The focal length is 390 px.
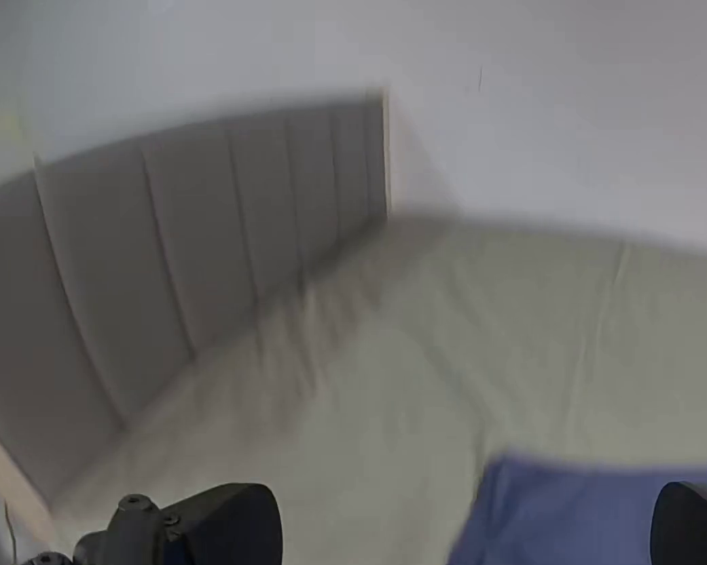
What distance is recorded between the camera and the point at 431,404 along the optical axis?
1.533 feet

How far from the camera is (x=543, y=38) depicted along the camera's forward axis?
32.29 inches

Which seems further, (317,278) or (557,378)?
(317,278)

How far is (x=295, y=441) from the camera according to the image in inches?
17.55

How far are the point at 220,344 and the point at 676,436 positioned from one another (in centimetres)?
69.6

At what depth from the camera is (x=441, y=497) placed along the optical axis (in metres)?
0.34

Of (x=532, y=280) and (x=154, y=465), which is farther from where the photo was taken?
(x=532, y=280)

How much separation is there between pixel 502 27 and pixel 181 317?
1.03 metres

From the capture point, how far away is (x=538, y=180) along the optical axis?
99.3cm

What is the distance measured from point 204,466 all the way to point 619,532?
46.3cm

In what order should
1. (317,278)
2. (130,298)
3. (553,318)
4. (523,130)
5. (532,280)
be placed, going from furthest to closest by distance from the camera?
(523,130)
(317,278)
(532,280)
(553,318)
(130,298)

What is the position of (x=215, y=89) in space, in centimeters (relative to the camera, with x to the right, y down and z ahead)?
(-59.8, -76.1, 141.6)

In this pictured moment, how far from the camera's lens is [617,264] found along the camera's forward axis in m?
0.76

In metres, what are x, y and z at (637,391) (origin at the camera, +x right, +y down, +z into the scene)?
(0.376, 0.150, 0.406)

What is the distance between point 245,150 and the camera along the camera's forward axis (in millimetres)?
642

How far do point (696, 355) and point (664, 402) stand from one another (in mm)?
153

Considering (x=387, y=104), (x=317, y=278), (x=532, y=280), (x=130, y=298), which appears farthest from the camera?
(x=387, y=104)

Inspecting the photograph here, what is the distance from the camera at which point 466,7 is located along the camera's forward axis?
88.2 centimetres

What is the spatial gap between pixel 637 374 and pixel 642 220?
685mm

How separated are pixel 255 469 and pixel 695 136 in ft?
4.04

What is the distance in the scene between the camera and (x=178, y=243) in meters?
0.56

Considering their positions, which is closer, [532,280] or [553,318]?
[553,318]

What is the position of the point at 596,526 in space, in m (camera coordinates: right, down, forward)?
(0.215, 0.237, 0.264)
